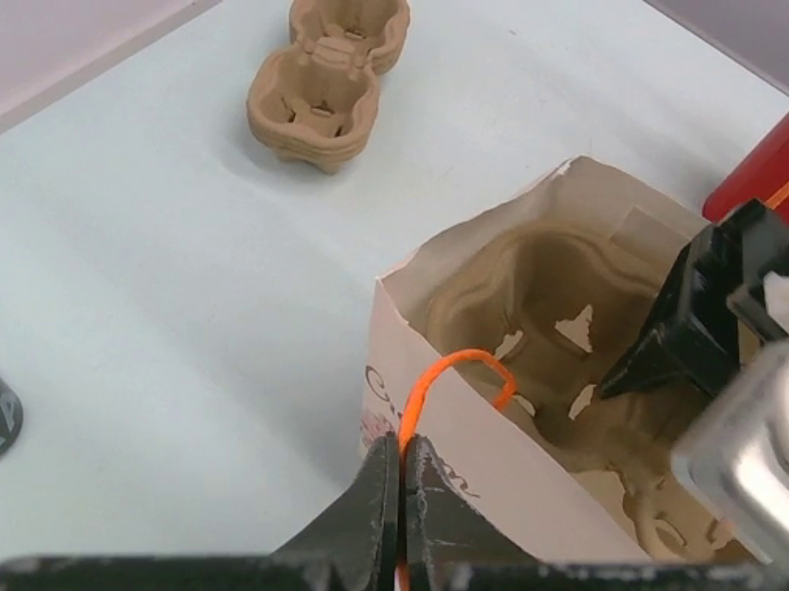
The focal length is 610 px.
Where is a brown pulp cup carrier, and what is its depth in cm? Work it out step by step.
Location: (312, 107)
Edge pixels: (274, 54), (378, 92)
Size in pixels = sqrt((378 - 274)**2 + (92 - 54)**2) = 111 px
Real size ~ 9.6 cm
Depth = focal length * real size / size in pixels = 610 * 9.6 / 111 = 52.8 cm
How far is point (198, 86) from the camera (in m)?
0.582
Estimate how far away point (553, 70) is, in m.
0.656
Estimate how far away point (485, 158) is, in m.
0.595
